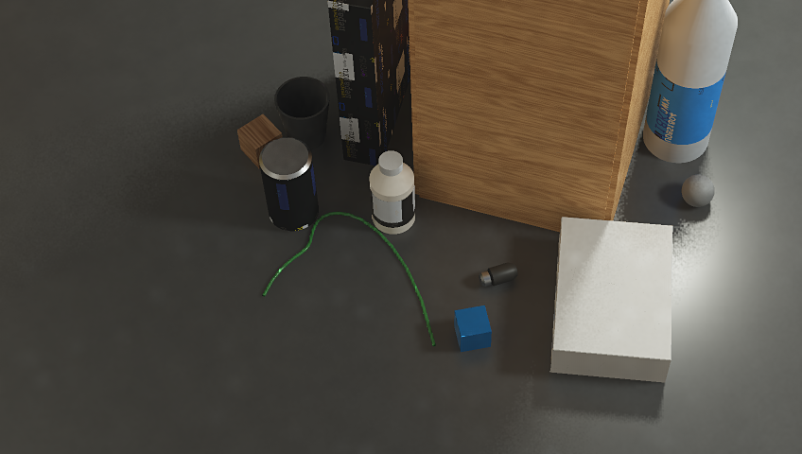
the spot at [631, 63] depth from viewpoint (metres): 1.5
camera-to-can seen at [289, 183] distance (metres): 1.7
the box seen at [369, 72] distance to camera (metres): 1.7
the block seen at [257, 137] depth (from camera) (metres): 1.9
